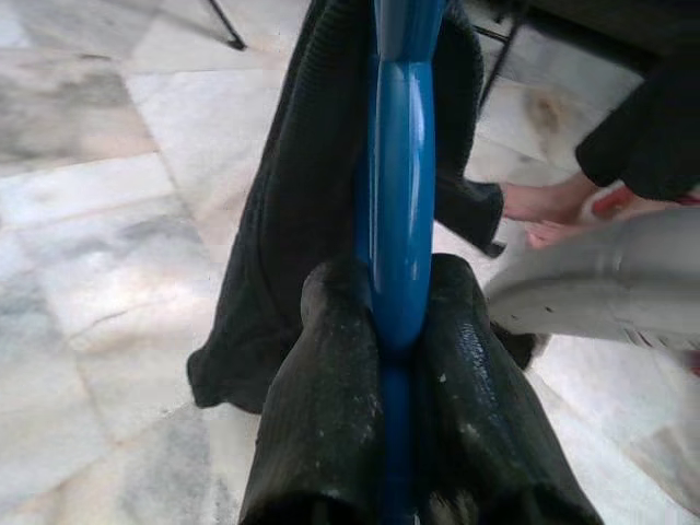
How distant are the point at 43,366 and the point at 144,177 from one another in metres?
0.390

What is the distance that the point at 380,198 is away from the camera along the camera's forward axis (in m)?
0.071

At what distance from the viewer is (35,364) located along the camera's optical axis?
698 millimetres

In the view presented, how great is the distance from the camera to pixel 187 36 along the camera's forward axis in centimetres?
104.3

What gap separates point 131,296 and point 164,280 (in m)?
0.061

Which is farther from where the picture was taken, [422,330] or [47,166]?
[47,166]

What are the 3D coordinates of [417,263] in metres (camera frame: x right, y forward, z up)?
(0.011, 0.070, 0.001)

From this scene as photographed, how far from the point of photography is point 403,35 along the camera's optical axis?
68 millimetres

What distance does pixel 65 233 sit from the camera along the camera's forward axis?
797 millimetres

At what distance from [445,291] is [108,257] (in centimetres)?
84.8

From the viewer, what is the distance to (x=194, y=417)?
0.709 m

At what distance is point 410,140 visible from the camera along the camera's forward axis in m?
0.070

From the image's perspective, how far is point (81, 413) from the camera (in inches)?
26.81

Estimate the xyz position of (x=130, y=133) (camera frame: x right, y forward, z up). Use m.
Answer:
(-0.454, 0.910, 0.278)

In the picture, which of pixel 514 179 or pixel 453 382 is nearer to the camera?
pixel 453 382

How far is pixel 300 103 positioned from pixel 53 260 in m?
0.836

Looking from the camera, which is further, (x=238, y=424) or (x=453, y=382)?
(x=238, y=424)

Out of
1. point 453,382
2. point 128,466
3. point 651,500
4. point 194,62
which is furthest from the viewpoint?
point 194,62

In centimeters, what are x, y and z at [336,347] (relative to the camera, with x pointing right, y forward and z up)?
(-0.2, 6.4, -1.2)

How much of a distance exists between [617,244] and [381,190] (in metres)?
0.306

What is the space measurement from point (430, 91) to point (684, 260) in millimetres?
284

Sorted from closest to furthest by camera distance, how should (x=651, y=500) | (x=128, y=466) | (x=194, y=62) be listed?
(x=128, y=466), (x=651, y=500), (x=194, y=62)

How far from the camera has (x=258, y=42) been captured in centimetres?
107.8
